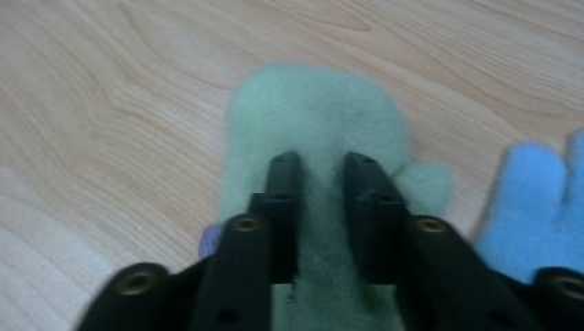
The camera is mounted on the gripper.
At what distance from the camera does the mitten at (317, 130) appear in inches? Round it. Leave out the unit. 4
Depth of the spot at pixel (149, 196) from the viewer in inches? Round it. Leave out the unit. 5
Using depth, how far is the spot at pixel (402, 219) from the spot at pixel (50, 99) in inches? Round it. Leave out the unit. 6
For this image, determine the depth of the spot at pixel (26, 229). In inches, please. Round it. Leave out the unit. 5
